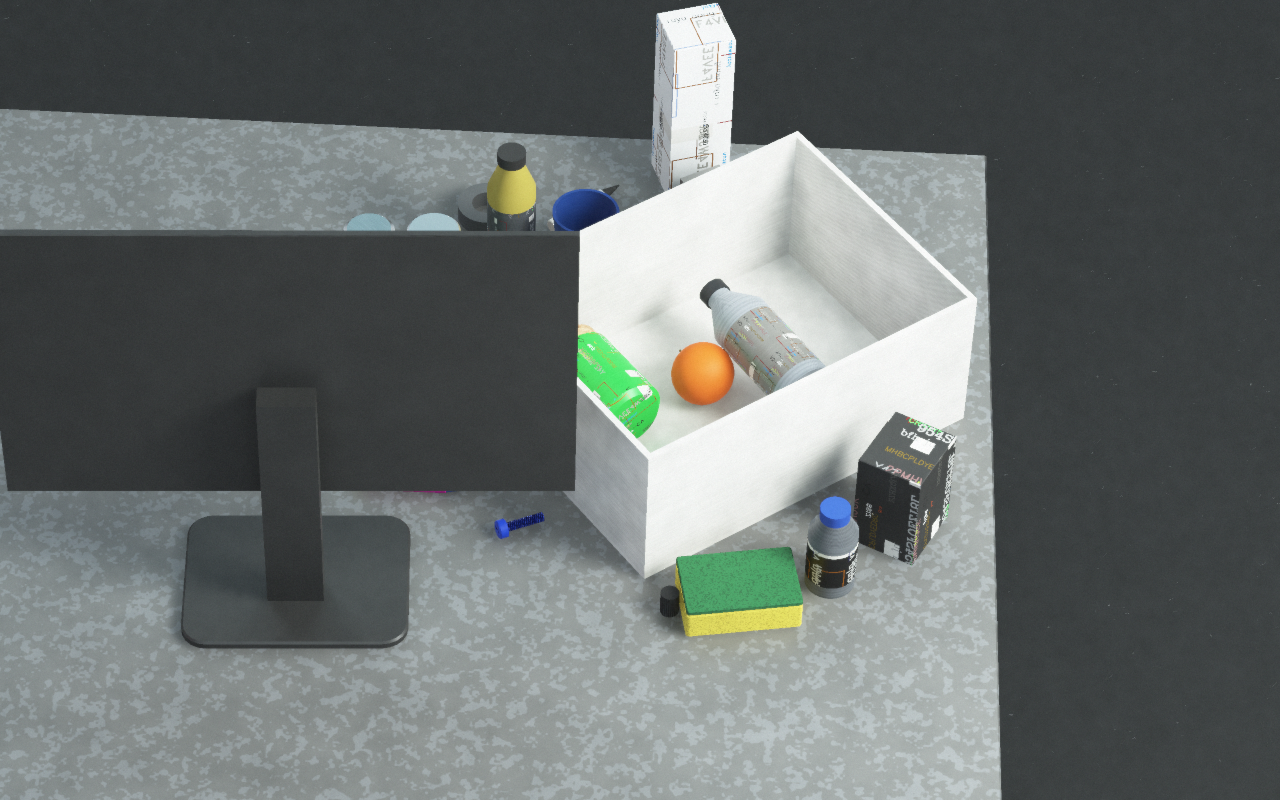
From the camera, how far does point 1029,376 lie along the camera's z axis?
519.1 centimetres

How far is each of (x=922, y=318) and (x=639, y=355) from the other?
0.984ft

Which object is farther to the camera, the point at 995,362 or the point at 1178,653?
the point at 995,362

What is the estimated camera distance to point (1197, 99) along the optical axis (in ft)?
18.280

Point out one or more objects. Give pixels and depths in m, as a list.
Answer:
- sponge [738, 591]: 3.984 m

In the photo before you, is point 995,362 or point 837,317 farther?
point 995,362

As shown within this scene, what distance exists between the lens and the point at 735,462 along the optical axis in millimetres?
4013

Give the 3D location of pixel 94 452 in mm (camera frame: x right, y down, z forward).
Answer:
(-516, 50, 3882)

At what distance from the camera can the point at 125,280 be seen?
3.723 m

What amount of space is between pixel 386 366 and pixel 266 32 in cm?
189.3

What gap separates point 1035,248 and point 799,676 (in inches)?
59.69

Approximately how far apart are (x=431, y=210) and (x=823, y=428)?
22.77 inches

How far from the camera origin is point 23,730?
3.888 m

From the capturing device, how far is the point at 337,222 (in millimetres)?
4392

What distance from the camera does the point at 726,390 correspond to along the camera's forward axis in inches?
164.86

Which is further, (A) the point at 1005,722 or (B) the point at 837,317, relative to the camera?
(A) the point at 1005,722

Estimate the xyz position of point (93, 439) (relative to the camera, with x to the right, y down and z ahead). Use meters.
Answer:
(-0.515, 0.037, 3.869)

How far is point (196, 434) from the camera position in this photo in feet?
12.689
